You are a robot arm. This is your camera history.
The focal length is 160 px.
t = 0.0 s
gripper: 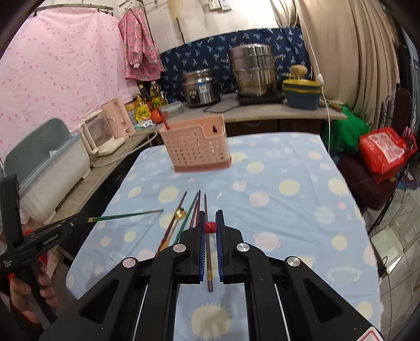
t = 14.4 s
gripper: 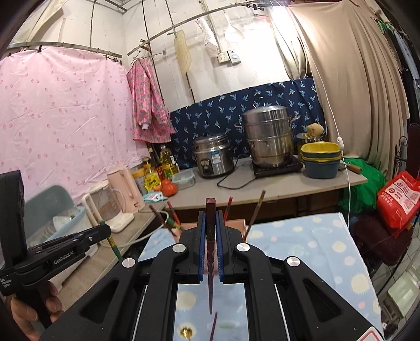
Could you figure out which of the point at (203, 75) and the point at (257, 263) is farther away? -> The point at (203, 75).
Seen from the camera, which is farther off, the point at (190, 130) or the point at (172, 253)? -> The point at (190, 130).
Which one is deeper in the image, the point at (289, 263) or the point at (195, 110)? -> The point at (195, 110).
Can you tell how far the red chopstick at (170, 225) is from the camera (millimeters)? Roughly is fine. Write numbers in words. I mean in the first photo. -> Three hundred forty-eight millimetres.
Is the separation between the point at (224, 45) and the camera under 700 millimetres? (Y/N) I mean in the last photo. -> N.
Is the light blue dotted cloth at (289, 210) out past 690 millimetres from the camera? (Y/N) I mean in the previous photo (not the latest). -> N.
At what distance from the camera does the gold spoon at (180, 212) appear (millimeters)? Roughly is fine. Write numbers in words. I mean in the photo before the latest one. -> Three hundred sixty-four millimetres.
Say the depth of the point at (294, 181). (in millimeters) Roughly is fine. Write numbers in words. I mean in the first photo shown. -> Three hundred sixty-seven millimetres.
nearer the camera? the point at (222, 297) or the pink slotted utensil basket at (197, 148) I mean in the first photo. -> The point at (222, 297).
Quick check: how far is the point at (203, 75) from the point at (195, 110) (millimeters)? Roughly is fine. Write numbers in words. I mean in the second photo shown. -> Three hundred thirty millimetres.
